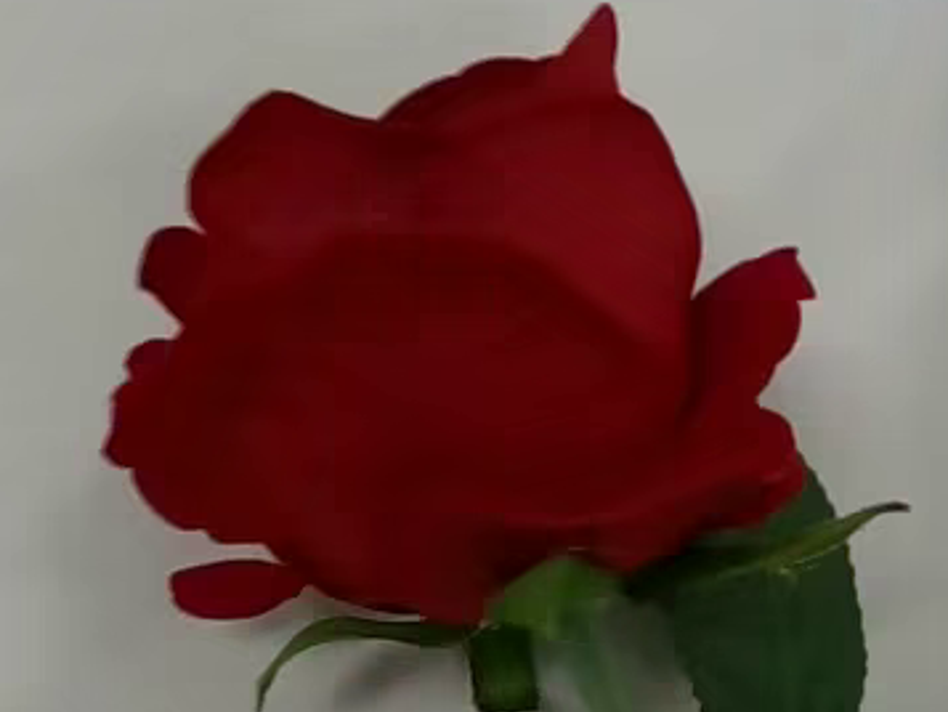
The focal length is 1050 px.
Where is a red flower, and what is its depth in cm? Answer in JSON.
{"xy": [450, 344], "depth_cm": 10.9}
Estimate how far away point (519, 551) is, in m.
0.120
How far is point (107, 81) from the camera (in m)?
0.169
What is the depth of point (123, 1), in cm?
17.1
